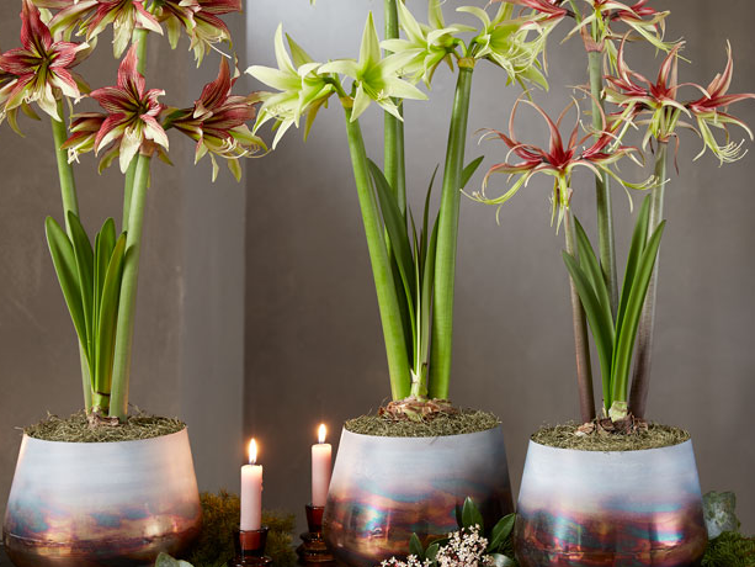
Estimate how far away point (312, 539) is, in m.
1.189
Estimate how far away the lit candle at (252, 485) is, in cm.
111.7
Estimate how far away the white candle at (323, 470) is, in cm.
123.3
